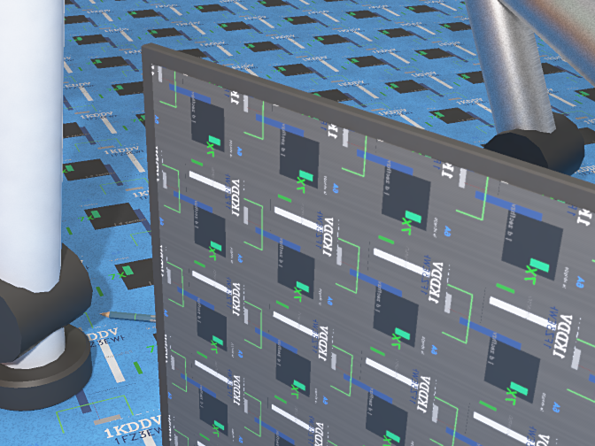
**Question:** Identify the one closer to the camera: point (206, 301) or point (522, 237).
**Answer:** Point (522, 237).

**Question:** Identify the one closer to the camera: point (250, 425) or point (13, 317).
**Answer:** Point (250, 425).

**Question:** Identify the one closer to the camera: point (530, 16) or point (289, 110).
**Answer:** Point (289, 110).

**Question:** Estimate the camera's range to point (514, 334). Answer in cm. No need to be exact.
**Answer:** 43 cm.

